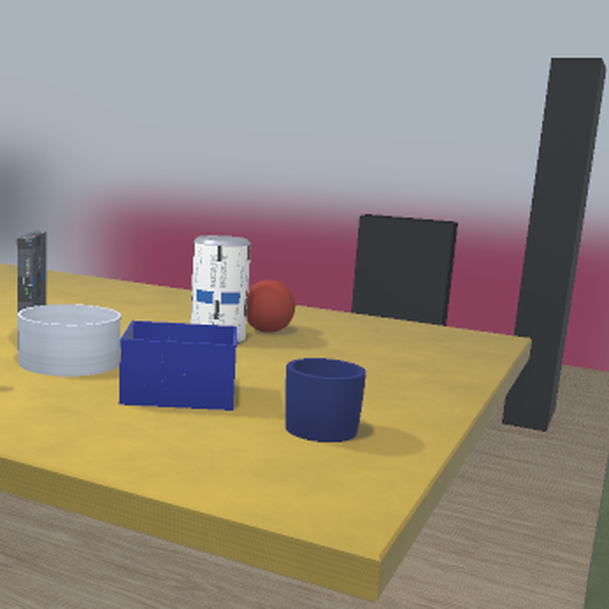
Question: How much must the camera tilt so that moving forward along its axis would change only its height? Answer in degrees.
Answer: 80°

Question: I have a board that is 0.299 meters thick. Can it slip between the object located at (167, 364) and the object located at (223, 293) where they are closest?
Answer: no

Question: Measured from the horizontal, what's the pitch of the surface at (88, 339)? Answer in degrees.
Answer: 90°

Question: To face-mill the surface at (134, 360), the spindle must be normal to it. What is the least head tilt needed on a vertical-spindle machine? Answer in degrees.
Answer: 90°

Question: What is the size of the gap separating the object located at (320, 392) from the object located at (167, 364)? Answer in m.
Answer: 0.051 meters

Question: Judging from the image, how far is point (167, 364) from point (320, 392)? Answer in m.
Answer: 0.144 meters

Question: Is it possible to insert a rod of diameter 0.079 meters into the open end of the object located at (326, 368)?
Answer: no

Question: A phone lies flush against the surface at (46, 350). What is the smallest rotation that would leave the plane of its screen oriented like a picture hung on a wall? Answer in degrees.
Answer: 1°

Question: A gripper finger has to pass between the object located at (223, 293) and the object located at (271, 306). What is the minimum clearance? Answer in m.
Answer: 0.019 meters

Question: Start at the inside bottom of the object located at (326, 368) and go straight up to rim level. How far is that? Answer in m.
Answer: 0.051 meters

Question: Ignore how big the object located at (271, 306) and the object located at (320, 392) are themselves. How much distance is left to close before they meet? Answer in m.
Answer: 0.297 meters

